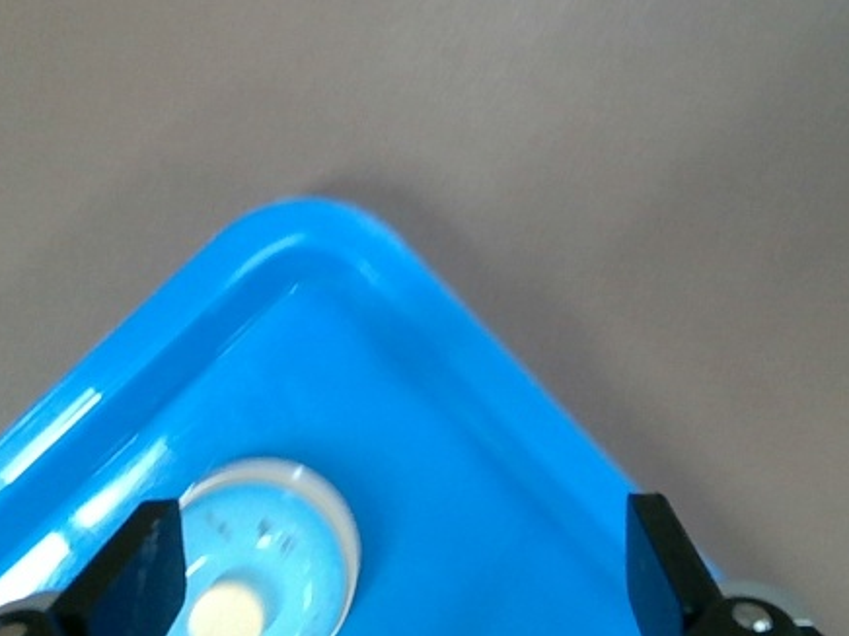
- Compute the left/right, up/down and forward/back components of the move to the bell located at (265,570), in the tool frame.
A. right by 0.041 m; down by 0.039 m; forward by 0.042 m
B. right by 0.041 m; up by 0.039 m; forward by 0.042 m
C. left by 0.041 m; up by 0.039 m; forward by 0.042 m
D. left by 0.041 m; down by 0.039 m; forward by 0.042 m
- D
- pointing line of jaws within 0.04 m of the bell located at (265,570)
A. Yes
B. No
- B
